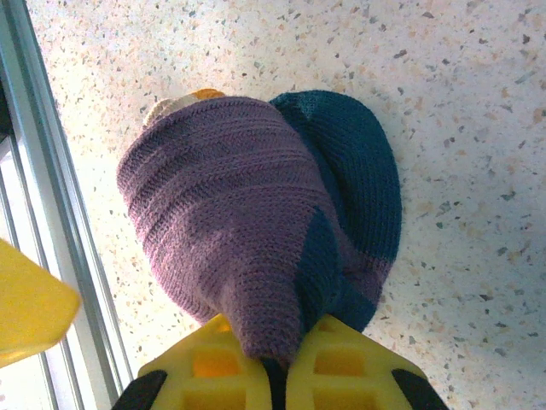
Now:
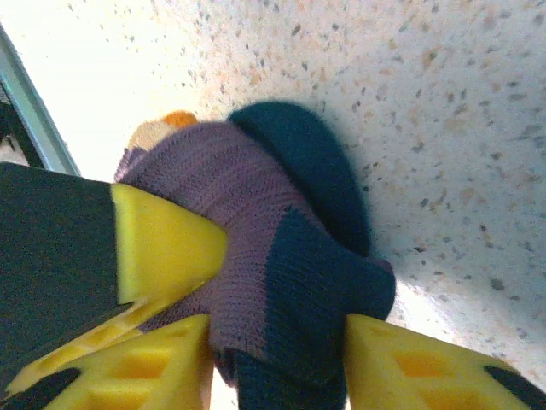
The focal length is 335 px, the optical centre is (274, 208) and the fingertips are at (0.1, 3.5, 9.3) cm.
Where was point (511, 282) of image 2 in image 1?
out of view
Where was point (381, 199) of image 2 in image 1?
[455, 239]
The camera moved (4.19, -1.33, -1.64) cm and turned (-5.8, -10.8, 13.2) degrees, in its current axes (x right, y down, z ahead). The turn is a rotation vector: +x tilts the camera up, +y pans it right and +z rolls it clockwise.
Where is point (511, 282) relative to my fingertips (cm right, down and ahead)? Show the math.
Same point in image 1: out of view, so can't triangulate
Depth by eye: about 9.4 cm
Right of the camera = (x - centre x) * depth / focal length = (511 - 274) * 9.4 / 335 = 6.7 cm
Down from the camera = (y - centre y) * depth / focal length = (282 - 208) * 9.4 / 335 = 2.1 cm
Offset = (right, down, depth) - fingertips = (6.7, 2.1, 9.4) - (0.1, 3.5, 9.3) = (6.6, -1.4, 0.1) cm
Is that point where the fingertips would close? no
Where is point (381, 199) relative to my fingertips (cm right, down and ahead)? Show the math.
Same point in image 1: (455, 239)
Lens distortion: small
Corrected for the turn = (455, 239) rotated by (5.8, 10.8, -13.2) degrees = (546, 151)
Shift in x = 546 - 381 = 165 px
Pixels from centre = 546 - 274 = 272 px
Depth = (focal length * move right - pixels from centre * move ahead) / shift = (335 * 4.19 - 272 * (-1.64)) / 165 = (1403.65 - (-446.08)) / 165 = 1849.73 / 165 = 11.2 cm
Right of the camera = (x - centre x) * depth / focal length = (381 - 274) * 11.2 / 335 = 3.6 cm
Down from the camera = (y - centre y) * depth / focal length = (199 - 208) * 11.2 / 335 = -0.3 cm
Offset = (right, down, depth) - fingertips = (3.6, -0.3, 11.2) - (0.1, 3.5, 9.3) = (3.5, -3.8, 1.9) cm
Is that point where the fingertips would close? no
